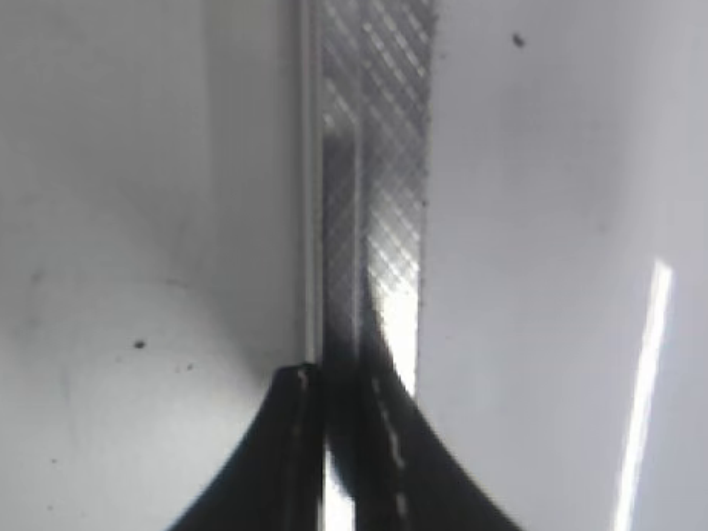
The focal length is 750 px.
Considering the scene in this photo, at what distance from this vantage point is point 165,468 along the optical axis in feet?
0.401

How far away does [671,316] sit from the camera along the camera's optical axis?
129 millimetres

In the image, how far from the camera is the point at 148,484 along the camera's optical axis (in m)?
0.123

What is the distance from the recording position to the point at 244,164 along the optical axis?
0.346 feet

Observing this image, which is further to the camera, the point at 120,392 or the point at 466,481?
the point at 120,392

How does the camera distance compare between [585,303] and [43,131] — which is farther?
[585,303]

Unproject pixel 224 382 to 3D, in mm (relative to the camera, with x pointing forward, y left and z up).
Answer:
(119, 20, -18)

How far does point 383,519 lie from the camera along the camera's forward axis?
8.1cm

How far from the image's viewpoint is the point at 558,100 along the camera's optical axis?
0.360 feet

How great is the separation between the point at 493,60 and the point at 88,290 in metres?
0.066

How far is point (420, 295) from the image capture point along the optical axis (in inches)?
4.55

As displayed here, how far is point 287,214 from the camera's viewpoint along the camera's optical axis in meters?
0.110

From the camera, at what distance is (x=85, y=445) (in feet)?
0.386

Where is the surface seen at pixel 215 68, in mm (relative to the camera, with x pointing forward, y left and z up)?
(99, 19, 26)

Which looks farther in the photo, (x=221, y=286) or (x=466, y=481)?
(x=221, y=286)

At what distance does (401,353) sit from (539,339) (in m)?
0.025

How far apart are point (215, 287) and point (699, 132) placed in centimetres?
7.6

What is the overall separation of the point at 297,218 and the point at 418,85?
0.085 feet

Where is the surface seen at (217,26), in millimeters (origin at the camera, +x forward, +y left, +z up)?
(97, 18, 31)

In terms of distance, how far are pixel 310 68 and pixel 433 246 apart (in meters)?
0.033
